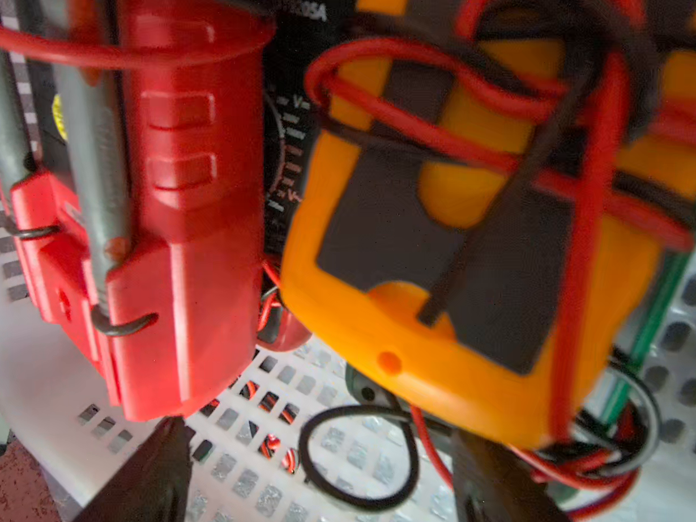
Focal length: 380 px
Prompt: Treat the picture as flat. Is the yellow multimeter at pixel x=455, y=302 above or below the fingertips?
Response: In the picture, the yellow multimeter at pixel x=455, y=302 is above the fingertips.

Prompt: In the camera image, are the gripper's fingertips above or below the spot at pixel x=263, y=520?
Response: The gripper's fingertips appear above the spot at pixel x=263, y=520 in the camera image.

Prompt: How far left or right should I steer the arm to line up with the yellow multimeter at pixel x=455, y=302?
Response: About 24 millimeters to the right.

